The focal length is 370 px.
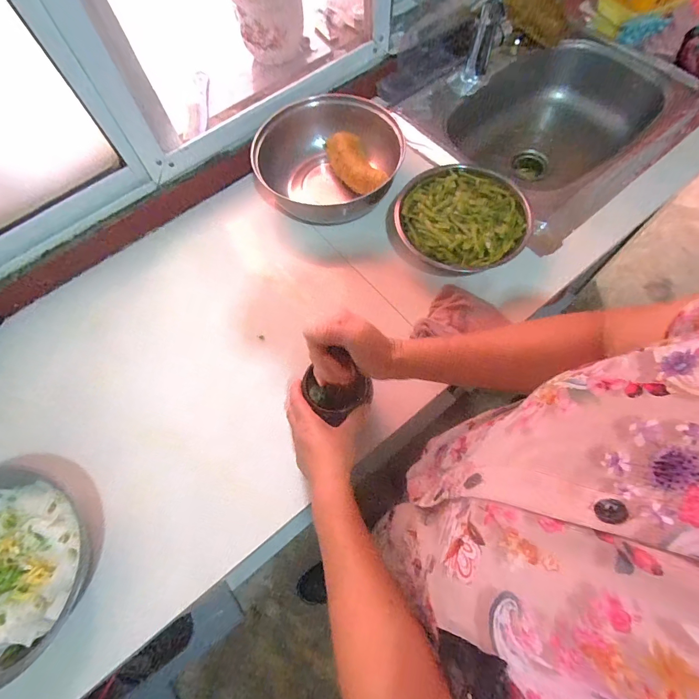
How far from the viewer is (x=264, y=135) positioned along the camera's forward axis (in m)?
0.698

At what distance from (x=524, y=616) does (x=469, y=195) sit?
0.636 meters

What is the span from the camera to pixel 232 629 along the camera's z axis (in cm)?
106.9

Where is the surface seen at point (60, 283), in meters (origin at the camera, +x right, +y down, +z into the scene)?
(-0.532, -0.121, 0.687)

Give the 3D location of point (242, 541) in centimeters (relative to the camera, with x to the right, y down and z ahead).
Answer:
(-14.2, 25.6, 49.7)

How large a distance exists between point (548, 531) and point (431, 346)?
229 millimetres

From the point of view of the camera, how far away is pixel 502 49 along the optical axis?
2.784ft

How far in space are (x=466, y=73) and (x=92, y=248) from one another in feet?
2.893

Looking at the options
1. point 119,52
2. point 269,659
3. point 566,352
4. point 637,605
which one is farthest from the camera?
point 269,659

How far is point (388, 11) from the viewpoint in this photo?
0.757 meters

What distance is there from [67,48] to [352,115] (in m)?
0.448

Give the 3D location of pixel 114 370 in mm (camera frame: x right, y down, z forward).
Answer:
(-405, 36, 642)

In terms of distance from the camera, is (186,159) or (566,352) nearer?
(566,352)

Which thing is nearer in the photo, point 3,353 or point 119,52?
point 119,52

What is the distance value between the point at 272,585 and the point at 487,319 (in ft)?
3.531

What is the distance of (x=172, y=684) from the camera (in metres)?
1.011

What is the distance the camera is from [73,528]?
0.476 meters

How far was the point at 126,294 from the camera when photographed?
2.317 feet

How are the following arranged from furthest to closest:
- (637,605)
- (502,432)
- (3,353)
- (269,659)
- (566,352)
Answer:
1. (269,659)
2. (3,353)
3. (566,352)
4. (502,432)
5. (637,605)

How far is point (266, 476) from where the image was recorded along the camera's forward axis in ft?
1.773

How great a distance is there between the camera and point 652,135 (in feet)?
2.432

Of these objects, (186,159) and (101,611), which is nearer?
(101,611)

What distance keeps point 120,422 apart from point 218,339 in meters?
0.193
